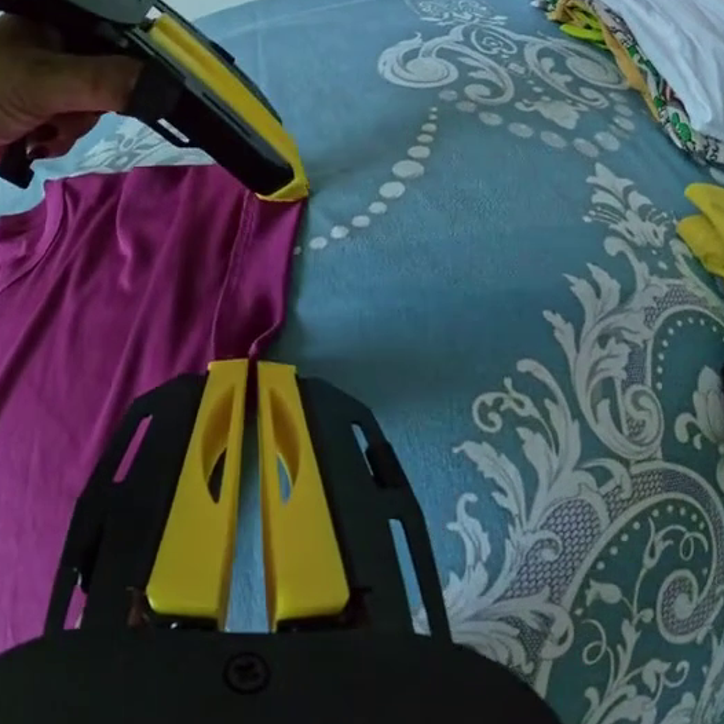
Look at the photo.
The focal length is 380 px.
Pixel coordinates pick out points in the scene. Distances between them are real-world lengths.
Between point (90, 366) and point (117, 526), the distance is 21.7 cm.
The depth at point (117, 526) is 5.8 cm.
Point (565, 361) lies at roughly 19.2 cm from the camera.
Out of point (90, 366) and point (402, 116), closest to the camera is point (90, 366).
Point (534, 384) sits 18.9 cm from the camera.
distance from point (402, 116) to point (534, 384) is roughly 23.4 cm
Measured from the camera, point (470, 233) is 23.0 cm away.
